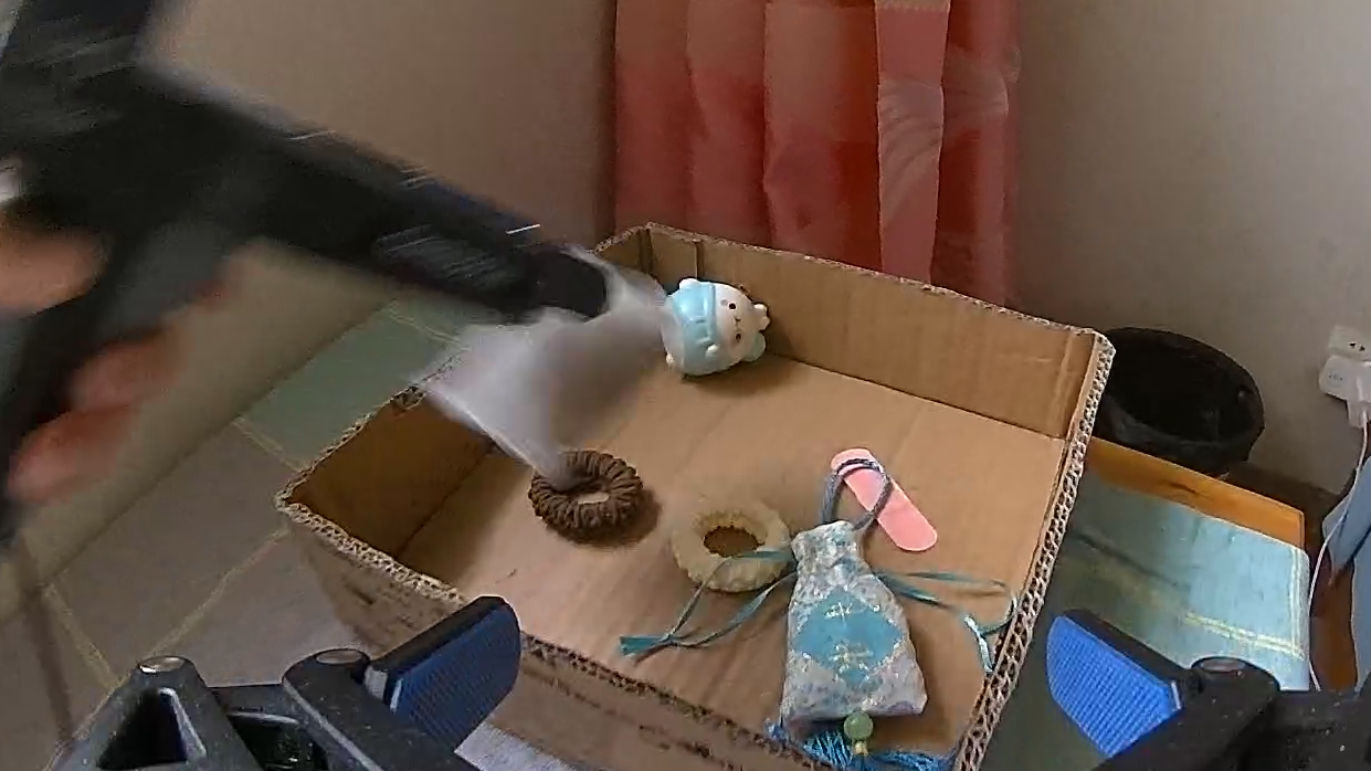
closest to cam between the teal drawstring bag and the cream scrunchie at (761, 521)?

the teal drawstring bag

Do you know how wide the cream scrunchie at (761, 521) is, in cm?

around 4.4 cm

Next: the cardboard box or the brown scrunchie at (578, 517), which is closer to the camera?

the brown scrunchie

